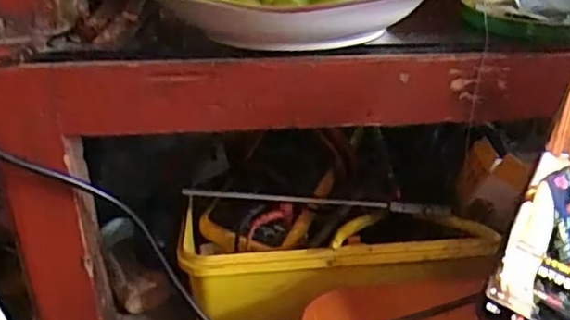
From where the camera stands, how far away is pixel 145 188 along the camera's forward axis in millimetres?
685

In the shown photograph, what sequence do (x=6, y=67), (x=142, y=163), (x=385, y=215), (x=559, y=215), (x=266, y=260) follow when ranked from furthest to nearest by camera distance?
(x=142, y=163), (x=385, y=215), (x=266, y=260), (x=6, y=67), (x=559, y=215)

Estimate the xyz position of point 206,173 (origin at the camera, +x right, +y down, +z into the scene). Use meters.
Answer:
(-0.076, 0.013, 0.630)

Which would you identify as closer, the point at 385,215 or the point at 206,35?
the point at 206,35

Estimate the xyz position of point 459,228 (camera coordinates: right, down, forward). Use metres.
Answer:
(0.145, 0.058, 0.519)

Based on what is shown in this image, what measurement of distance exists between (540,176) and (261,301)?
25.9cm

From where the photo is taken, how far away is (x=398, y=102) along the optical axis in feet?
1.410

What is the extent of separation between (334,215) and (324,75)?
183 mm

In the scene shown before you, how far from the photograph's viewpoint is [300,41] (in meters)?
0.392

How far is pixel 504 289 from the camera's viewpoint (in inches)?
13.50

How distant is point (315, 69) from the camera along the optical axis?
0.422 meters

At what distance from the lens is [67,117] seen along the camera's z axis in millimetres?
412

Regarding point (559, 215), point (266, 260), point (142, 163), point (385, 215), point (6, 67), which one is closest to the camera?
point (559, 215)

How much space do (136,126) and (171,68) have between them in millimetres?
45

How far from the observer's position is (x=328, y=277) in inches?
19.79

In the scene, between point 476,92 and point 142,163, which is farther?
point 142,163

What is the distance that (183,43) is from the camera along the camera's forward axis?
452mm

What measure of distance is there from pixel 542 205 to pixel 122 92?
0.853ft

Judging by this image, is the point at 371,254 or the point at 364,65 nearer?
the point at 364,65

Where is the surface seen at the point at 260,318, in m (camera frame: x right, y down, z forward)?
(-0.019, 0.131, 0.528)

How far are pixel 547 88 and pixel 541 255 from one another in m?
0.161

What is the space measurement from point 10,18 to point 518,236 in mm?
324

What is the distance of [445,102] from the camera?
429 millimetres
